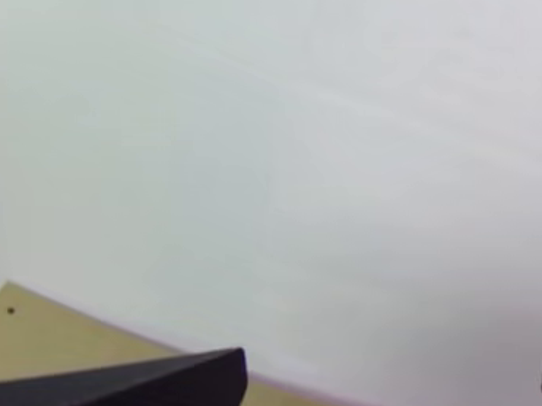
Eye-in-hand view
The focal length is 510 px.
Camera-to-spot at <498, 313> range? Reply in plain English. 0.299 m from the camera.
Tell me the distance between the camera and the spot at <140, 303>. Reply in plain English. Approximately 0.365 m.
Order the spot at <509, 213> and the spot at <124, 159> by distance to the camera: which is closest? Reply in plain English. Going with the spot at <509, 213>.
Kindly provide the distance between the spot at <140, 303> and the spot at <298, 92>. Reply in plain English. They're about 0.200 m apart.
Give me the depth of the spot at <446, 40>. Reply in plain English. I'd say 0.231 m.
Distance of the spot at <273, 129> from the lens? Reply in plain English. Somewhere near 0.276 m.
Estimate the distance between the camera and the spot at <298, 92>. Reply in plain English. It's roughly 0.263 m from the lens.
